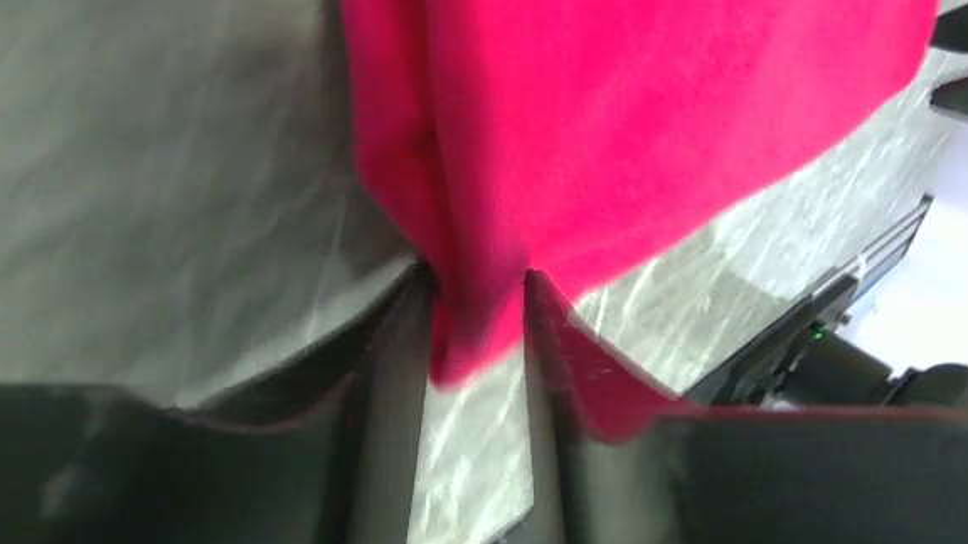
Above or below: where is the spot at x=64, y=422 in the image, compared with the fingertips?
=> Below.
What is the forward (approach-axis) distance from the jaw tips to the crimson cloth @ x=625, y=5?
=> 5.5 centimetres.
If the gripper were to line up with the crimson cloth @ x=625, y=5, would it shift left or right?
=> Right.
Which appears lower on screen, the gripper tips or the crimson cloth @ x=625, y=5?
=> The gripper tips.
